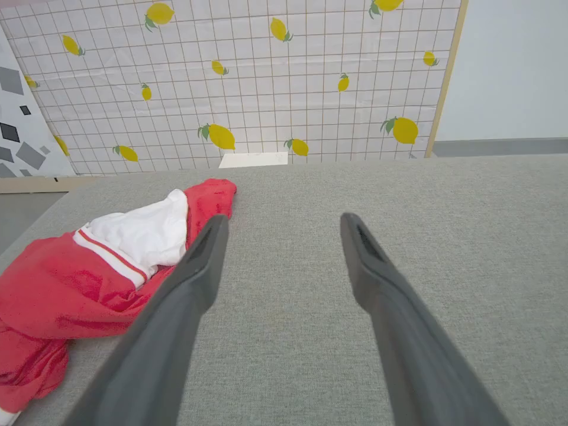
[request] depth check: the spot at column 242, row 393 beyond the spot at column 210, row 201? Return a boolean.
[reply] false
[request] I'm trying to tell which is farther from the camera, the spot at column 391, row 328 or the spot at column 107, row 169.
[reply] I'd go with the spot at column 107, row 169.
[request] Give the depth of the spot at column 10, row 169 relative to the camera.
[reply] The camera is 1.019 meters from the spot at column 10, row 169.
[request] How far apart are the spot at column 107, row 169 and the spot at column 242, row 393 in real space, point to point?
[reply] Straight line: 1.060 meters.
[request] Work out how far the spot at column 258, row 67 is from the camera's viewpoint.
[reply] I'd estimate 0.808 meters.
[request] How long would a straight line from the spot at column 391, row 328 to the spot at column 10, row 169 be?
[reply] 1.437 meters
